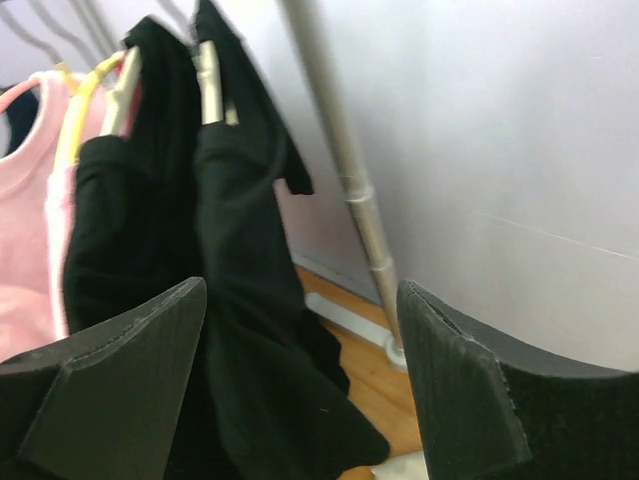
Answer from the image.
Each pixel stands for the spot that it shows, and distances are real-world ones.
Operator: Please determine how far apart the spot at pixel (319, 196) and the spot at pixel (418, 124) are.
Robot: About 9.4 in.
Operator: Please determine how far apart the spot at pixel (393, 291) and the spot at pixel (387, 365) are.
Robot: About 8.1 in.
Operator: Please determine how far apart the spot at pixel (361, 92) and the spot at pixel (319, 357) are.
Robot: About 14.8 in.
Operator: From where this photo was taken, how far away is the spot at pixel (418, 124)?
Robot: About 16.2 in.
